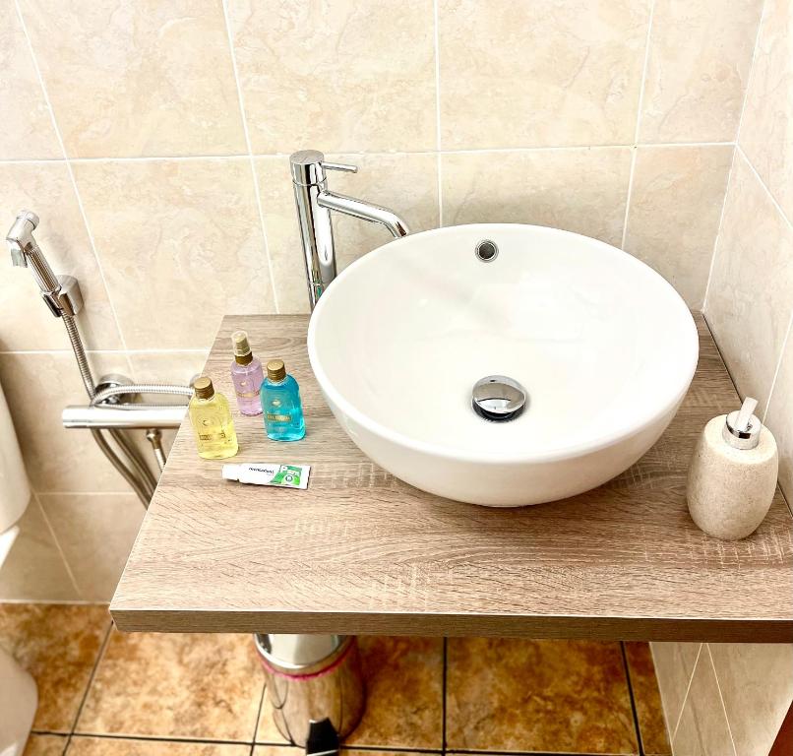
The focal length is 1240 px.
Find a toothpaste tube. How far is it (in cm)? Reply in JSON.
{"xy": [269, 474], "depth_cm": 134.7}
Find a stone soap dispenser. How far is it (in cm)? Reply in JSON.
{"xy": [733, 474], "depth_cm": 121.8}
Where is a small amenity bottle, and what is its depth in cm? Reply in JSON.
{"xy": [246, 375], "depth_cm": 141.8}
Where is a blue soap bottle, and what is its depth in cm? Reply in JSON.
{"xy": [281, 405], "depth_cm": 137.3}
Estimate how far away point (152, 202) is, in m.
1.541
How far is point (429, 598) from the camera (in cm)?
122.5
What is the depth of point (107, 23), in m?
1.414
